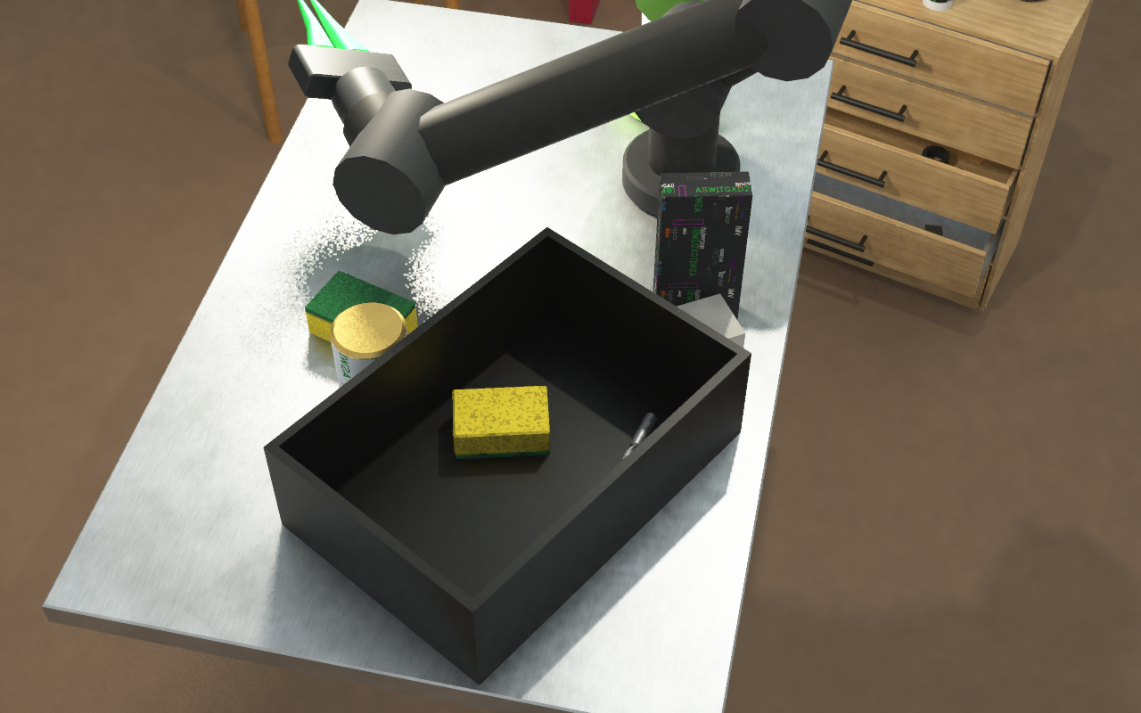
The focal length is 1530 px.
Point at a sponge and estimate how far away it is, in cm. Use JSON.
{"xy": [501, 422], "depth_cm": 148.8}
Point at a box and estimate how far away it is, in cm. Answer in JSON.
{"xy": [701, 236], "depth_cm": 152.5}
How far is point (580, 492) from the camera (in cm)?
147.9
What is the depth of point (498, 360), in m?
1.59
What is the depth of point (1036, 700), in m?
2.25
